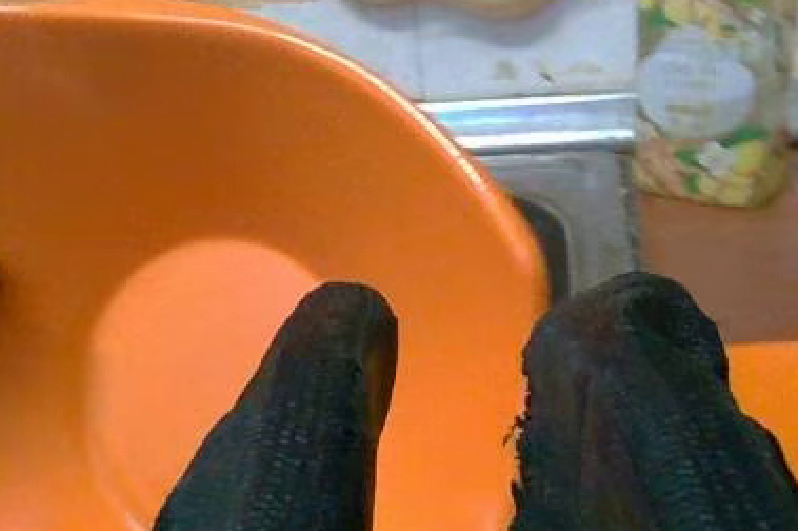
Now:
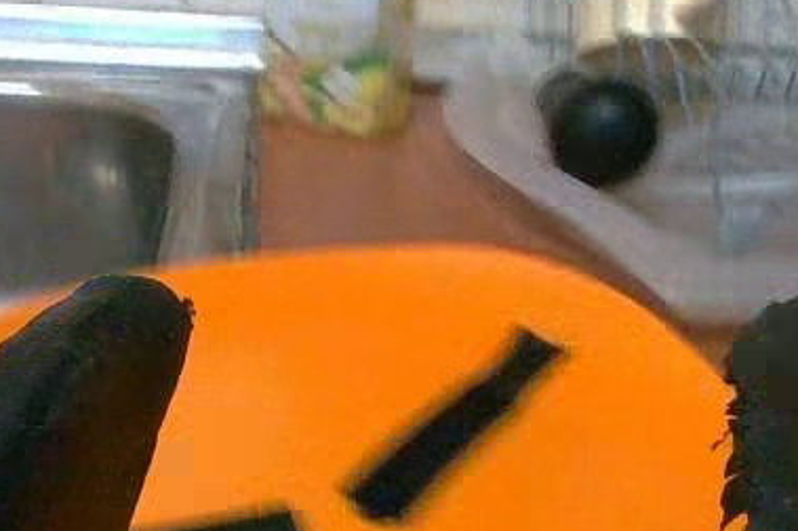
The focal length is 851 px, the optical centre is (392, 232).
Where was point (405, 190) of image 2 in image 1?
[795, 265]
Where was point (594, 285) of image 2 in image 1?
out of view
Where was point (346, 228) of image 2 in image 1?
[740, 310]
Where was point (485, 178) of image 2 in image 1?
out of view
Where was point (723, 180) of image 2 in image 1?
out of view
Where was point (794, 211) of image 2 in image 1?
out of view
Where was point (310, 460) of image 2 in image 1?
out of view
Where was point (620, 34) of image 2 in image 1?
out of view
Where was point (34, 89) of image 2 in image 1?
hidden
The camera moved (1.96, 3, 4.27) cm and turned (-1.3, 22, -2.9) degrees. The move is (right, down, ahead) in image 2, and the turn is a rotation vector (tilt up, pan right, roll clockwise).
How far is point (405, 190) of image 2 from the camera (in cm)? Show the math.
In image 1: (795, 265)
Lens distortion: small
Without the rotation = (795, 265) rotated by (1.3, -22, 2.9) degrees = (440, 254)
Disparity in y = 254 - 190 = 64 px
Pixels from centre = 254 - 232 = 22 px
Depth = (focal length × move down - pixels from centre × move ahead) / disparity = (851 × 3 - 22 × 4.27) / 64 = (2553 - 93.94) / 64 = 2459.06 / 64 = 38.4 cm
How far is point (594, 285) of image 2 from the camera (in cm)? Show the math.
In image 1: out of view, so can't triangulate
Estimated depth ≈ 27.4 cm
